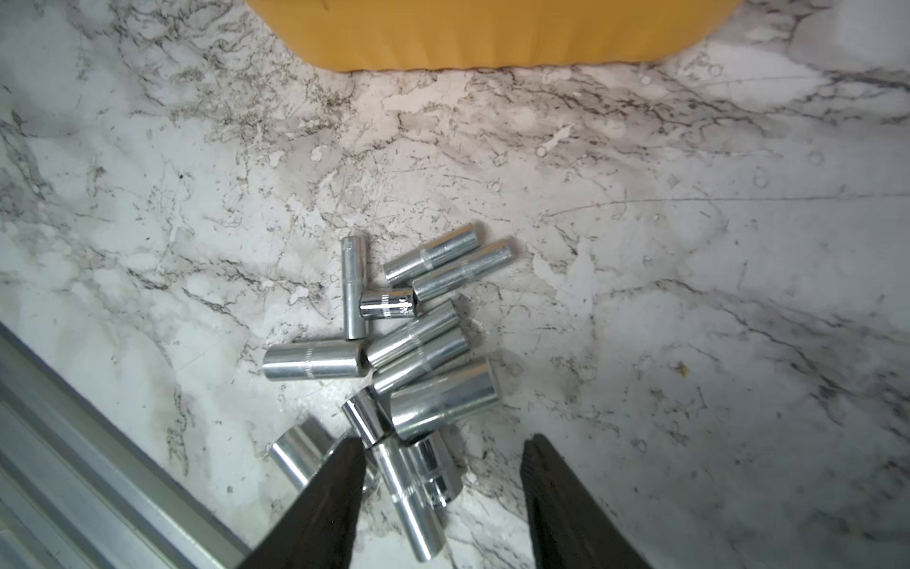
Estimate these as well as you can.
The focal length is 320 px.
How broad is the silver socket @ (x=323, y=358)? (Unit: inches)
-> 0.6 in
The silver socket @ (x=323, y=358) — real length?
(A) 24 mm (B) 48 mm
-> (B) 48 mm
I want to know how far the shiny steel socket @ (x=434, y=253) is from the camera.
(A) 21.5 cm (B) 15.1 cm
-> (B) 15.1 cm
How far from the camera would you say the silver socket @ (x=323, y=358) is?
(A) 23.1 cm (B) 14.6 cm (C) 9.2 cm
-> (B) 14.6 cm
